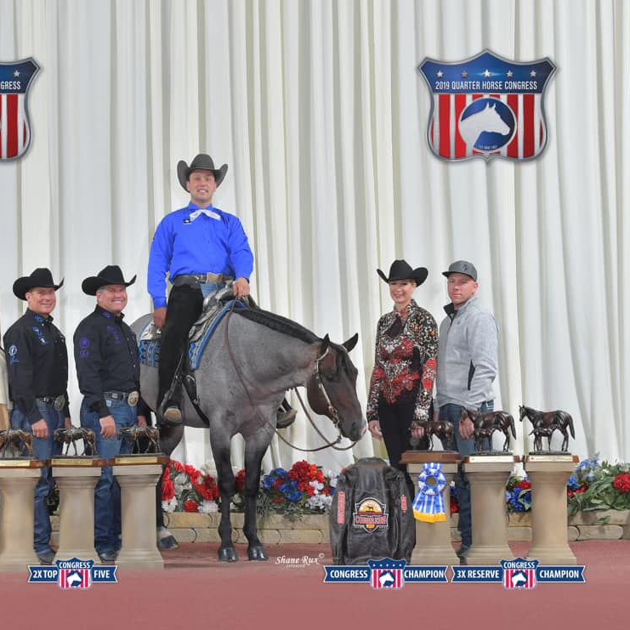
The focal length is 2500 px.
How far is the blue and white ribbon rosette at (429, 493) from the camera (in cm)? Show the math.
Opposite edges: (429, 462), (429, 523)
Actual size: about 31.1 cm
Size in pixels = 523 - 462 = 61 px
Distance from the camera = focal length * actual size / size in pixels = 2500 * 31.1 / 61 = 1274.6 cm
